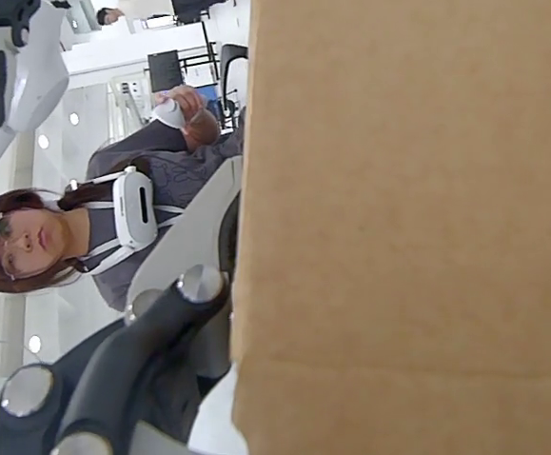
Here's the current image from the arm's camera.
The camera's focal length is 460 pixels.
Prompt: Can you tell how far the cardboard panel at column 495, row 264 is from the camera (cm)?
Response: Around 6.3 cm.

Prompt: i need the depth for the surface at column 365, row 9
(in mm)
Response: Around 81 mm.

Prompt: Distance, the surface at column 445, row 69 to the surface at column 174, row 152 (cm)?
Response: Around 100.1 cm.

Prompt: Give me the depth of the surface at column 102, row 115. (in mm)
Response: Around 5700 mm.

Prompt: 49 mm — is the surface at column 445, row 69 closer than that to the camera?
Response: No.

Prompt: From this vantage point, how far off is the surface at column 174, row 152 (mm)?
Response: Around 1030 mm.

